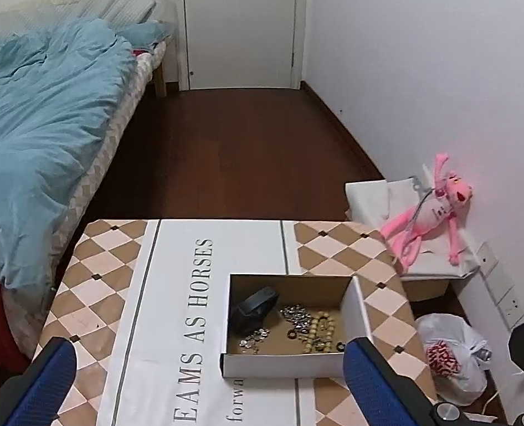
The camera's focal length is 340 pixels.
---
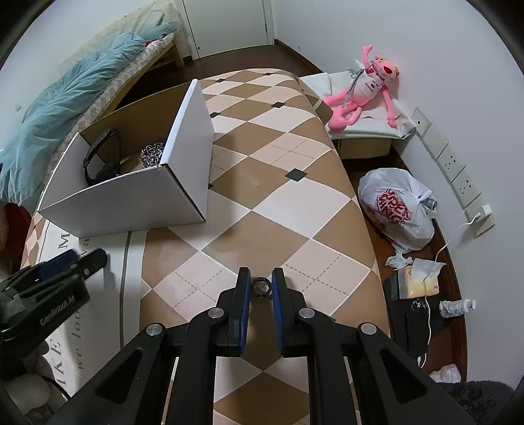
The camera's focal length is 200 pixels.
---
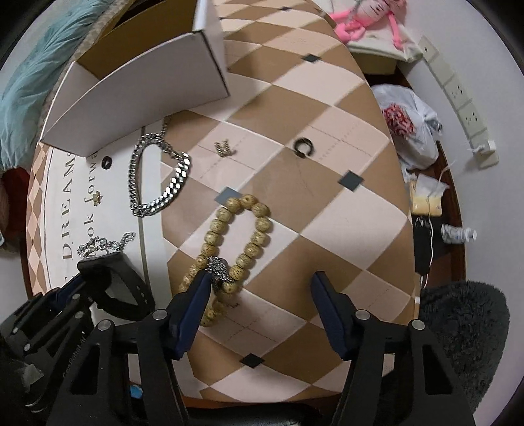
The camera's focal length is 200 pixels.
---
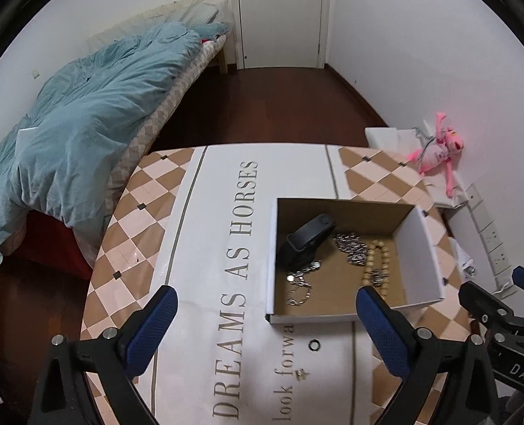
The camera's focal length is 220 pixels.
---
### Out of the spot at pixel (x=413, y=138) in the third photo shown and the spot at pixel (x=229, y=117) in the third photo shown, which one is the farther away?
spot at pixel (x=413, y=138) in the third photo shown

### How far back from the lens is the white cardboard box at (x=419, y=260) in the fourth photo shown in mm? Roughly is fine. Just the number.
200

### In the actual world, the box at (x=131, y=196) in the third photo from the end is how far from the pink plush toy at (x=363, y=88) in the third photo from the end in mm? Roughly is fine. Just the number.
763

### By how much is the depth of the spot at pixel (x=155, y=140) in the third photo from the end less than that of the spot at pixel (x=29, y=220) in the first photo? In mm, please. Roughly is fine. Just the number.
250

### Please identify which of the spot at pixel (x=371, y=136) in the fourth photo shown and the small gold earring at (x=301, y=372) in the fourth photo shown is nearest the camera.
small gold earring at (x=301, y=372) in the fourth photo shown

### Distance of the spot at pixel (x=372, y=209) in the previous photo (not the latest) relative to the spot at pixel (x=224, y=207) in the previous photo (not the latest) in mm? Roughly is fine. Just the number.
99

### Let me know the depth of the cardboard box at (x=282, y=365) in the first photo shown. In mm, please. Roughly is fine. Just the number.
369

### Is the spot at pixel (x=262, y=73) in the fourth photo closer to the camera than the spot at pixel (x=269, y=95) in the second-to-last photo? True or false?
false

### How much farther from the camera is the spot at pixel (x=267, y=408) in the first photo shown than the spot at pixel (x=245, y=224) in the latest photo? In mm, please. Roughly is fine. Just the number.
74

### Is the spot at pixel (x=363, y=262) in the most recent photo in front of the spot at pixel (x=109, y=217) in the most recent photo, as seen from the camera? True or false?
true

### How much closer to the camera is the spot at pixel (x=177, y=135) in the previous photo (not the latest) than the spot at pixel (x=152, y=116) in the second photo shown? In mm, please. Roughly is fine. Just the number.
34

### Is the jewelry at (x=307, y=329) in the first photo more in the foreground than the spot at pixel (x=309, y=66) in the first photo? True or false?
true

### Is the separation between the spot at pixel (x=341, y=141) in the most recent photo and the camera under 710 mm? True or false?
false

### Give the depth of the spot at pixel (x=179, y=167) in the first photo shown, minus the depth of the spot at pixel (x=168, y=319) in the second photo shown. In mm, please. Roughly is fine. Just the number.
1463

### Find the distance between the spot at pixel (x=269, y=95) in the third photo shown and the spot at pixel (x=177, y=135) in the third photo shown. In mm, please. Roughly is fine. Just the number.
78

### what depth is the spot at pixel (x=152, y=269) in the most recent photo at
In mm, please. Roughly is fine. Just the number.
254

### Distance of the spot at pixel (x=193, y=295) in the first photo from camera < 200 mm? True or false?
false

